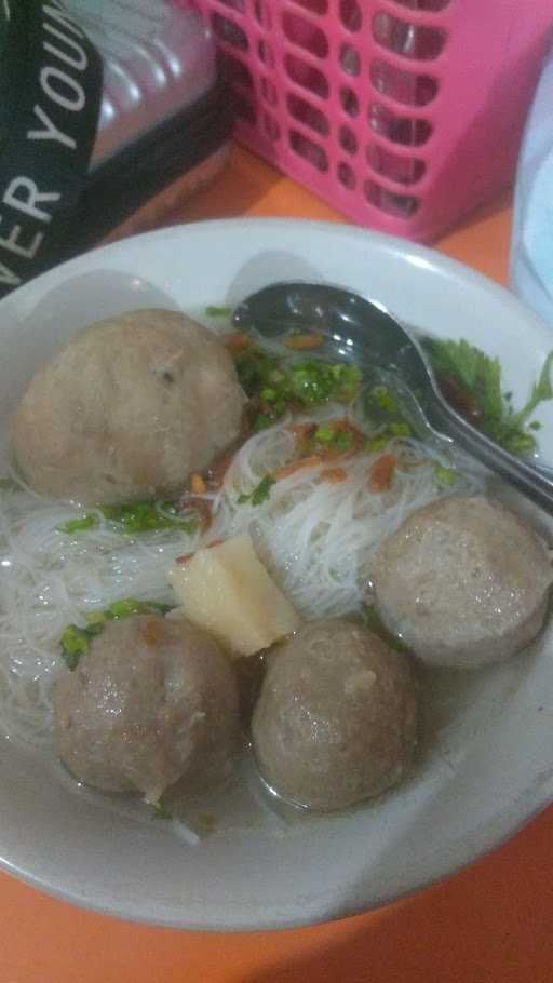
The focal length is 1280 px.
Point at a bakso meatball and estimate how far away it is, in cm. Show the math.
Location: (127, 409)
Opposite edges: (17, 461), (231, 360)
Size in pixels = √((231 - 17)² + (461 - 360)²) = 237 px
True size ≈ 6.0 cm
Depth = focal length × true size / size in pixels = 1280 × 6.0 / 237 = 32.4 cm
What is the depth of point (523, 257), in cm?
36.8
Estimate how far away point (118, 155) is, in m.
0.388
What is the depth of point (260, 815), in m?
0.295
